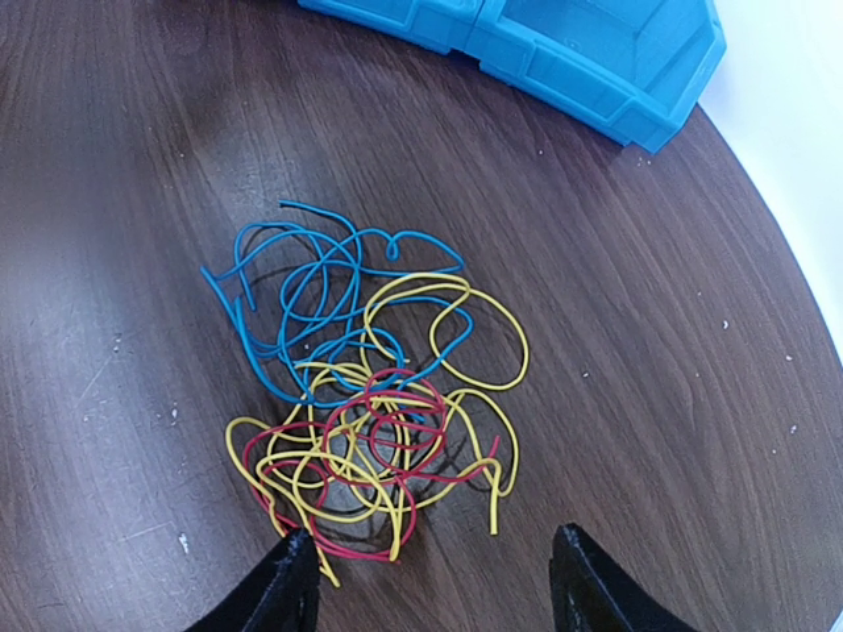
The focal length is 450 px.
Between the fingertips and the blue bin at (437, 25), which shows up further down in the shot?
the fingertips
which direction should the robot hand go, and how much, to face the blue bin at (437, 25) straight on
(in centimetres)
0.4cm right, then 15.9cm up
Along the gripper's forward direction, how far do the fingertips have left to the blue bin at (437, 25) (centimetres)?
about 24.4cm
